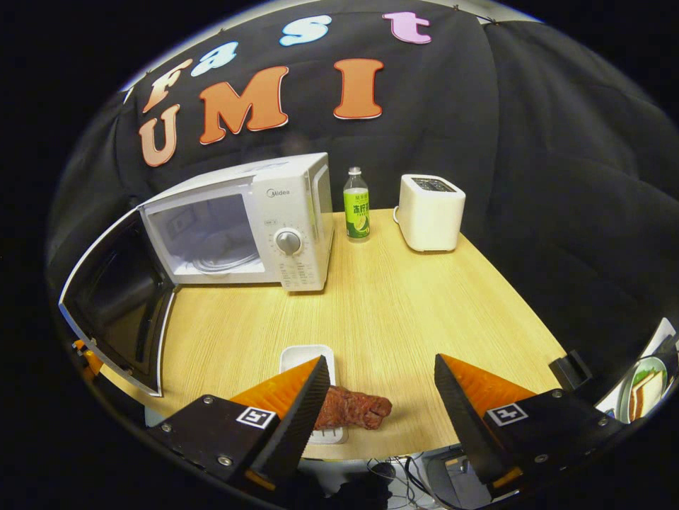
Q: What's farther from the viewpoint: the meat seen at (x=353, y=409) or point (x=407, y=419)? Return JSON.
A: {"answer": "point (x=407, y=419)"}
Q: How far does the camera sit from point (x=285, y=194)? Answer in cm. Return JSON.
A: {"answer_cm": 30.5}
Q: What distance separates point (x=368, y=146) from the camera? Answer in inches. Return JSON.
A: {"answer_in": 26.1}
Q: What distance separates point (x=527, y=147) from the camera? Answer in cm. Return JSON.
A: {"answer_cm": 46.4}
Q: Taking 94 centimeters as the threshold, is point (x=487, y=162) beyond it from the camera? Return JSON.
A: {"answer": false}
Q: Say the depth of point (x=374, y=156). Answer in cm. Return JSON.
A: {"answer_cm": 68.3}
